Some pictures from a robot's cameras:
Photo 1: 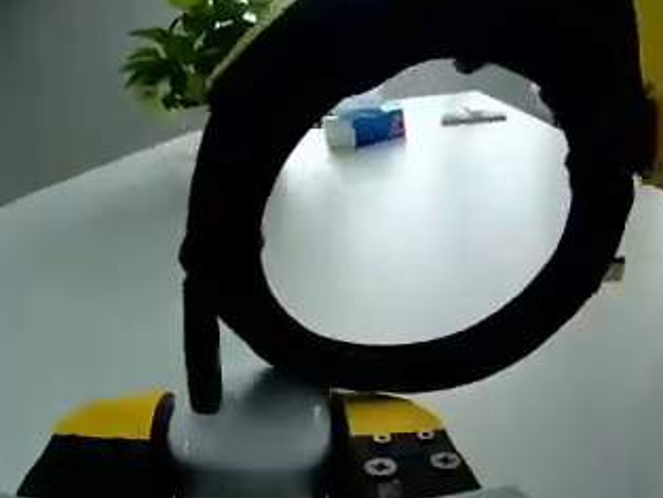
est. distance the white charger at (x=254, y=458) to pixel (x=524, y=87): 2272 millimeters
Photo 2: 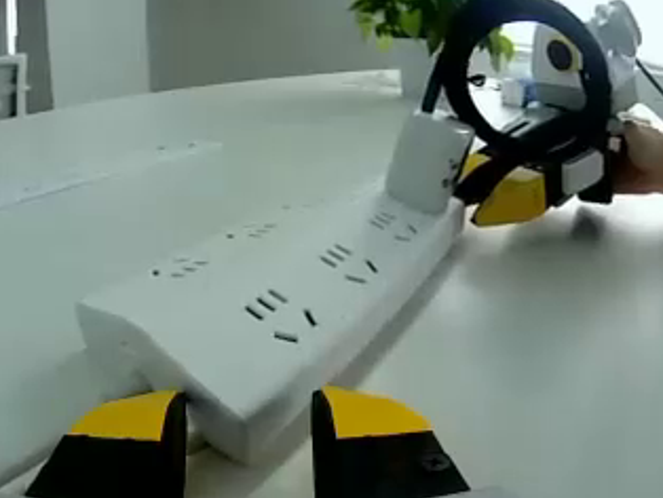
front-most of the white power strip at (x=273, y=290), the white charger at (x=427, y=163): the white power strip
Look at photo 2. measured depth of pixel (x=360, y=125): 553 millimeters
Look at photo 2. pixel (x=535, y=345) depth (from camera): 163 millimeters
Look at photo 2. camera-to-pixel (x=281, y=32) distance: 2609 millimeters
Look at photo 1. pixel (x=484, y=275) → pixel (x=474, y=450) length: 155 millimeters
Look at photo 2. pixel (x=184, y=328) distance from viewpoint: 120 millimeters
